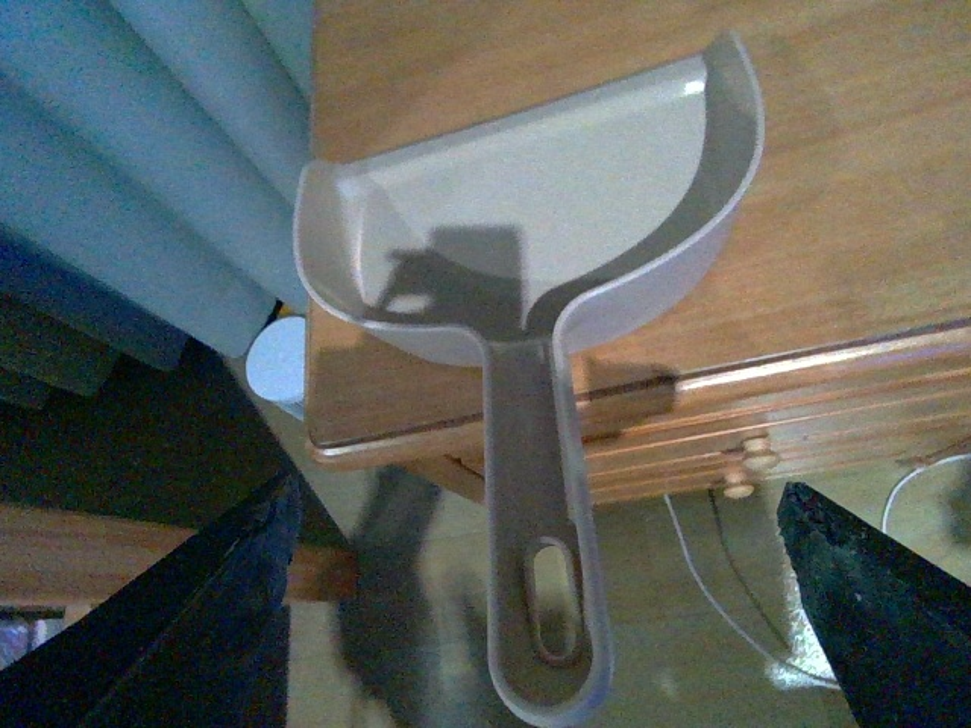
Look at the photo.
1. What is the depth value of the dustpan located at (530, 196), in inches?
About 12.5 inches
